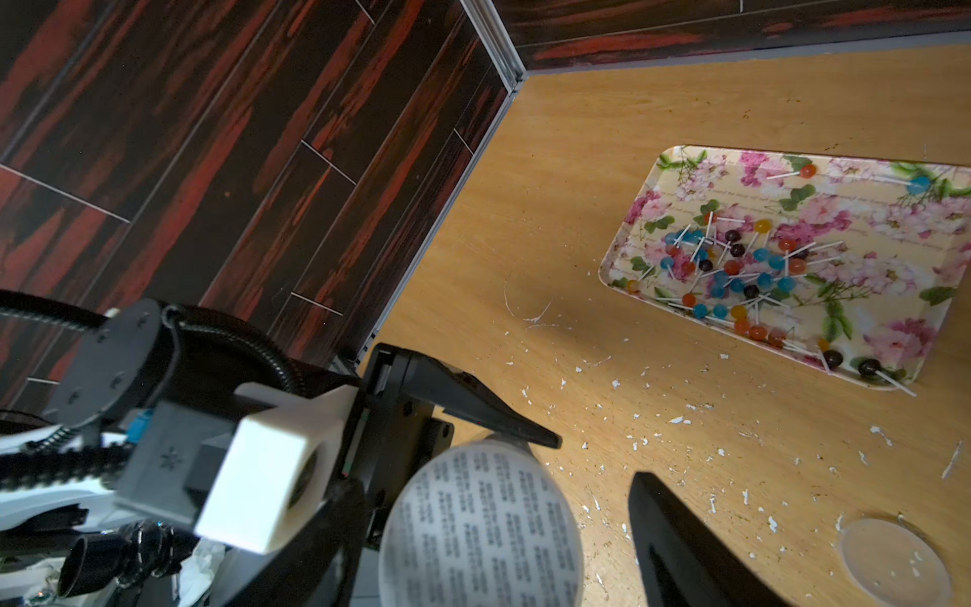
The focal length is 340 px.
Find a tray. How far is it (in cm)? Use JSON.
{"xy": [888, 337], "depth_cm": 30.0}
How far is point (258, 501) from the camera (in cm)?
9.1
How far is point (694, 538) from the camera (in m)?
0.07
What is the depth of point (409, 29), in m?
0.63
